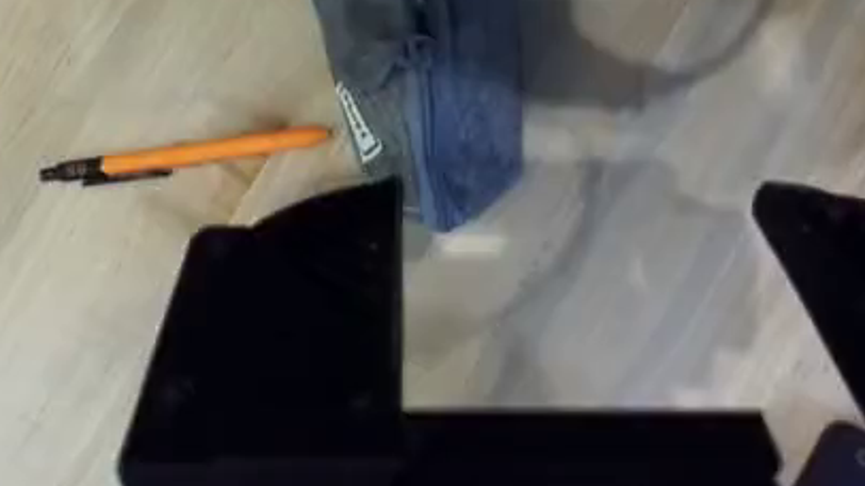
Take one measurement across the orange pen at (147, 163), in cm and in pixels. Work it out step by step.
Real size ≈ 14.6 cm
Opposite edges: (42, 179), (328, 137)
Apparent size = √((328 - 42)² + (179 - 137)²) = 289 px
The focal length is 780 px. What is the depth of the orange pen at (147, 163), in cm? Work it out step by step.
Distance = focal length × real size / apparent size = 780 × 14.6 / 289 = 39.4 cm
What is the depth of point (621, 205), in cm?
37.3
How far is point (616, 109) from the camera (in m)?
0.379
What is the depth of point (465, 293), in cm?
37.3
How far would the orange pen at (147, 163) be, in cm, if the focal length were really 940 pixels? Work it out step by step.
Distance = focal length × real size / apparent size = 940 × 14.6 / 289 = 47.5 cm
